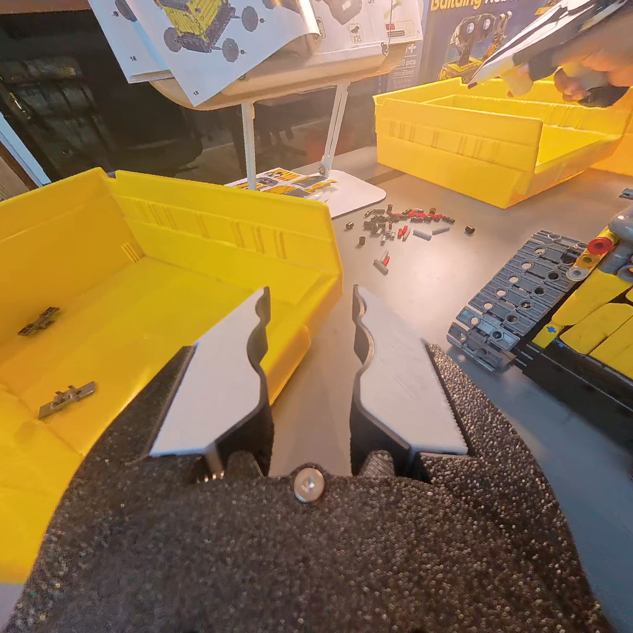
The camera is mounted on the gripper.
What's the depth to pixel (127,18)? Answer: 21.0 centimetres
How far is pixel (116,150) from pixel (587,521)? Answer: 234.7 centimetres
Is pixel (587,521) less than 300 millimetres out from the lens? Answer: Yes
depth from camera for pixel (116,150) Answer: 165.1 centimetres
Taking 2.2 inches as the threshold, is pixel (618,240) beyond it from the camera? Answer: Yes
